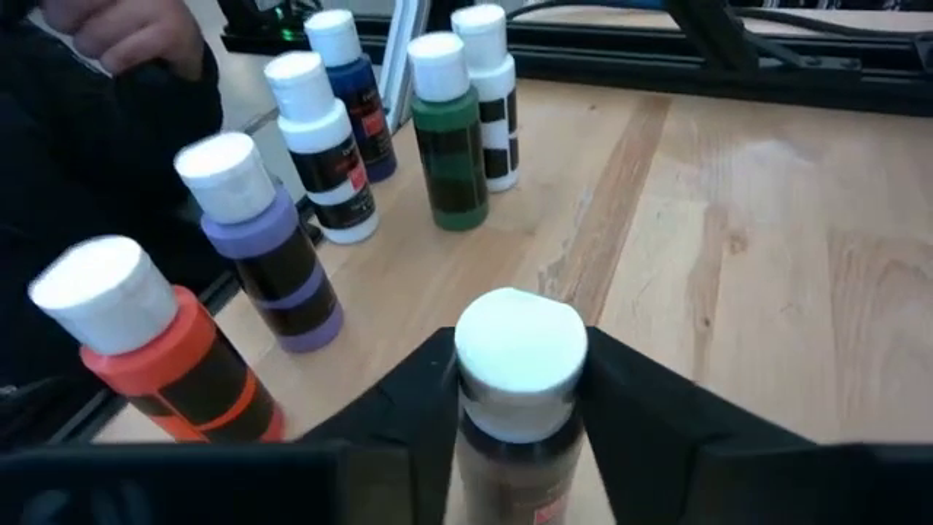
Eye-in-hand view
- If a horizontal line sweeps down the photo from its top edge, which would it touch first, the orange bottle at x=156, y=349 or the purple bottle at x=251, y=225?
- the purple bottle
- Imagine showing someone this image flipped left-to-right; which object would they see farther left, the white cap at x=102, y=290 or the purple bottle at x=251, y=225?
- the purple bottle
- If you kept only the pixel columns with index below width / 2, would the white cap at x=102, y=290 still be visible?
- yes
- Which vertical rule-of-thirds line is the purple bottle at x=251, y=225 farther from: right or left?
- right
